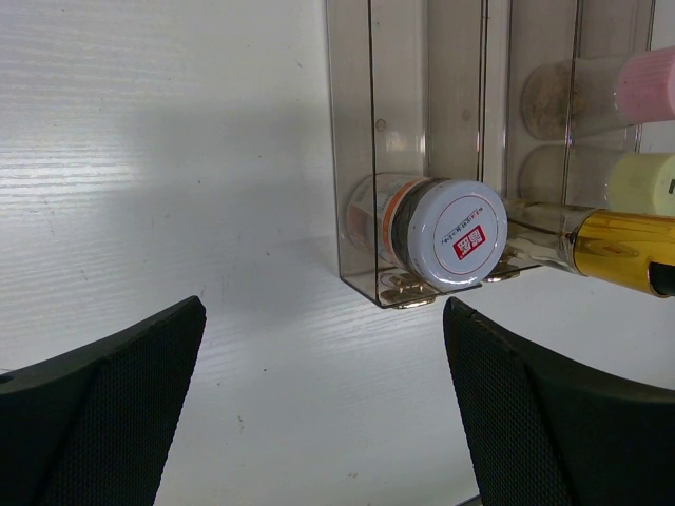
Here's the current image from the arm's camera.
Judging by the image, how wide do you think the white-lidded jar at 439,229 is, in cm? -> 5.6 cm or so.
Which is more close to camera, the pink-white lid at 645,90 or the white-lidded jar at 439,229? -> The white-lidded jar, I think.
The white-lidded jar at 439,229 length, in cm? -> Best guess, 10.2 cm.
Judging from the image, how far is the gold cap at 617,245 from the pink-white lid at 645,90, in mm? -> About 121 mm apart.
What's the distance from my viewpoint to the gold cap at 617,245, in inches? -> The camera is 8.7 in from the gold cap at 617,245.
